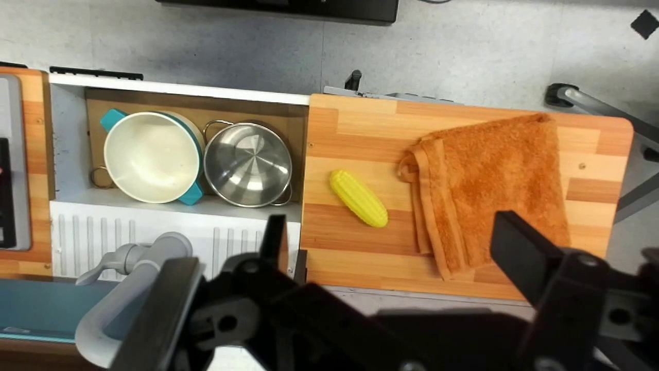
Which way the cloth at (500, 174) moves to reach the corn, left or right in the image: left.
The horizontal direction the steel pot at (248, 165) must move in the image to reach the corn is right.
